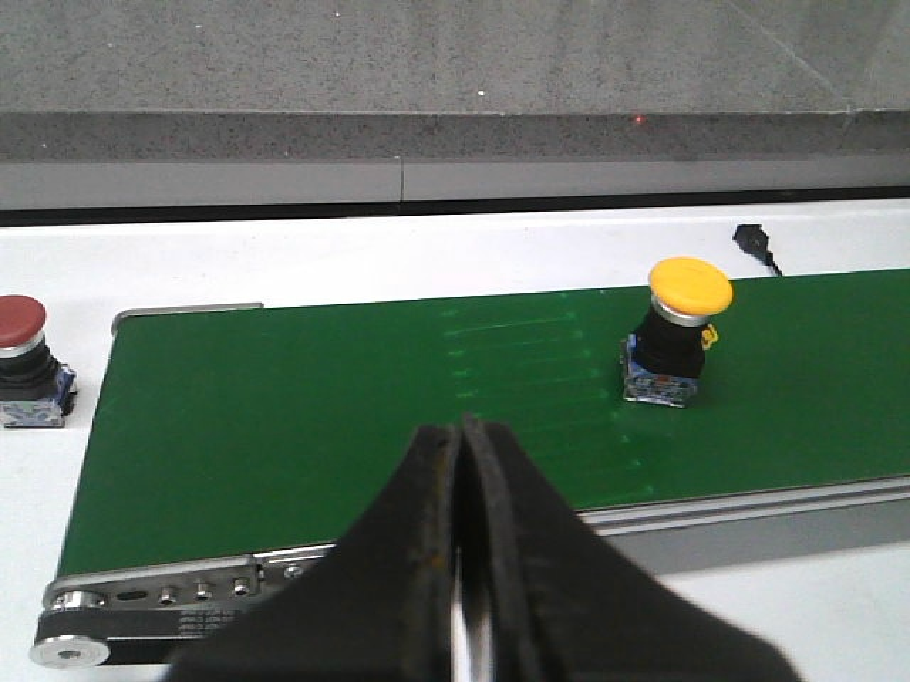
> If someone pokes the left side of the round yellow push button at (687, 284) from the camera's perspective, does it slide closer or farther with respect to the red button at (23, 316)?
farther
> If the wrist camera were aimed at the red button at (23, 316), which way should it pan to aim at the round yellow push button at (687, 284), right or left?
right
